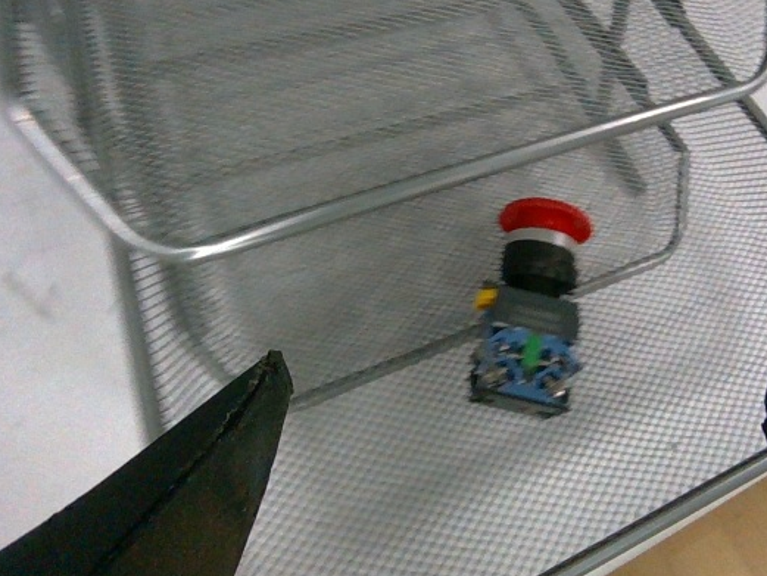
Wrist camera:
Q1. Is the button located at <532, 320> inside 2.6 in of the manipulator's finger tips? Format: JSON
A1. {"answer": false}

